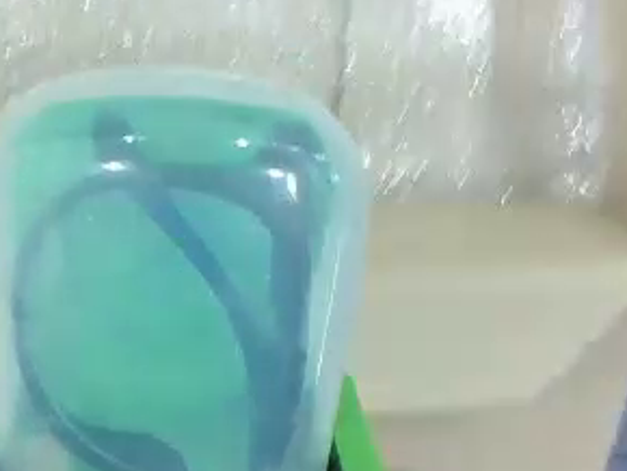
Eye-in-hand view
Question: Which is at less depth: the surface at (256, 294) or the surface at (372, 266)?
Answer: the surface at (256, 294)

Question: I'm trying to figure out if the surface at (18, 29) or the surface at (33, 126) is closer to the camera. Which?
Answer: the surface at (33, 126)

Question: For this image, determine the depth of the surface at (593, 303). Report lengths in inches.
Answer: 12.8in

Question: Of the surface at (487, 405) and the surface at (61, 374), which lies nearer to the camera?
Answer: the surface at (61, 374)

Question: So how far is the surface at (18, 29) from the surface at (372, 266), in inches?
Answer: 6.8in

